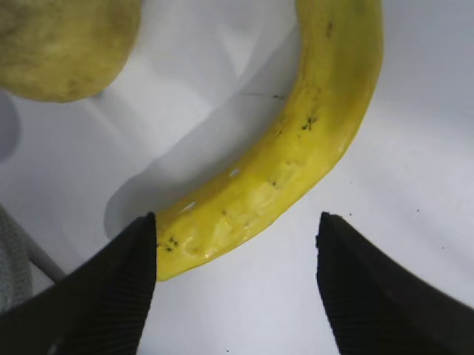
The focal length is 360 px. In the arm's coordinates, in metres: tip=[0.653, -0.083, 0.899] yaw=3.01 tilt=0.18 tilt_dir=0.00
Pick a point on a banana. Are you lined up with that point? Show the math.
Banana: at (296, 148)
Going straight down, the gripper lands at: (251, 176)
Error right in the picture ≈ 0.019 m
Error up in the picture ≈ 0.016 m
Picture right, in the arm's axes = (cos(yaw), sin(yaw)) = (cos(3.01), sin(3.01)) = (-0.991, 0.131)
Picture up, in the arm's axes = (-sin(yaw), cos(yaw)) = (-0.131, -0.991)
Move = error right × picture right + error up × picture up = 0.019 × (-0.991, 0.131) + 0.016 × (-0.131, -0.991) = (-0.021, -0.013) m
New position = tip + move = (0.653, -0.083) + (-0.021, -0.013) = (0.632, -0.096) m
Distance to move = √((-0.021)² + (-0.013)²) = 0.025 m
Lined up (within 0.02 m)? 0.025 ≥ 0.02, so no
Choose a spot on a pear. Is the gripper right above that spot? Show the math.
Pear: at (67, 44)
Going straight down, the gripper lands at: (251, 176)
Error right in the picture ≈ -0.066 m
Error up in the picture ≈ 0.057 m
Picture right, in the arm's axes = (cos(yaw), sin(yaw)) = (cos(3.01), sin(3.01)) = (-0.991, 0.131)
Picture up, in the arm's axes = (-sin(yaw), cos(yaw)) = (-0.131, -0.991)
Move = error right × picture right + error up × picture up = -0.066 × (-0.991, 0.131) + 0.057 × (-0.131, -0.991) = (0.058, -0.065) m
New position = tip + move = (0.653, -0.083) + (0.058, -0.065) = (0.711, -0.148) m
Distance to move = √(0.058² + (-0.065)²) = 0.087 m
Lined up (within 0.02 m)? 0.087 ≥ 0.02, so no
